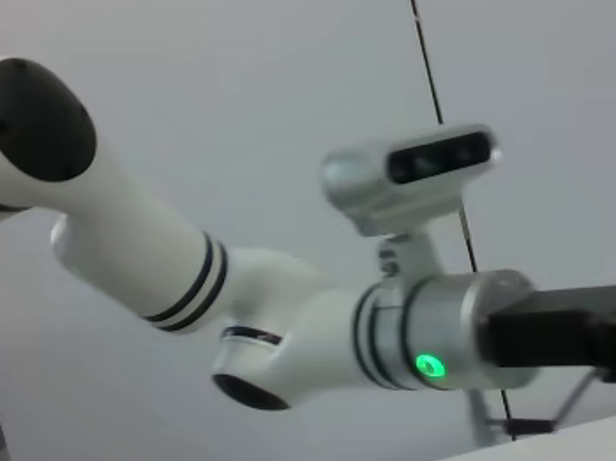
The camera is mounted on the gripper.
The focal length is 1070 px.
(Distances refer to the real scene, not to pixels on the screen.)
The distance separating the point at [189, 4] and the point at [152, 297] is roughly 35.4 centimeters.
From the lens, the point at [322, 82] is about 88.5 centimeters away.
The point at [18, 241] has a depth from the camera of 87.9 centimeters.
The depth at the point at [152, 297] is 60.2 centimeters.
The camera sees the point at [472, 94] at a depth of 88.8 centimeters.
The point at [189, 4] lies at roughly 87.8 centimeters from the camera.
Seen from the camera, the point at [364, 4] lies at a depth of 88.0 centimeters.
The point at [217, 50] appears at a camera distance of 88.1 centimeters.
